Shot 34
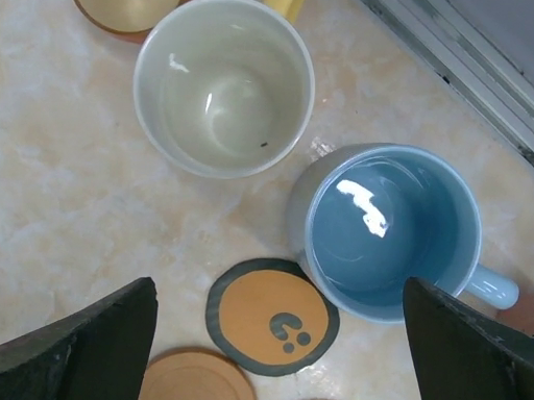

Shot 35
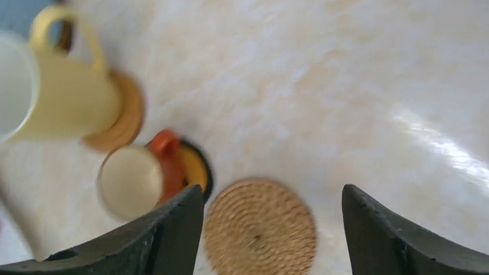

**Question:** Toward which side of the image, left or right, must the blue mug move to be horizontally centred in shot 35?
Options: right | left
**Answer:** right

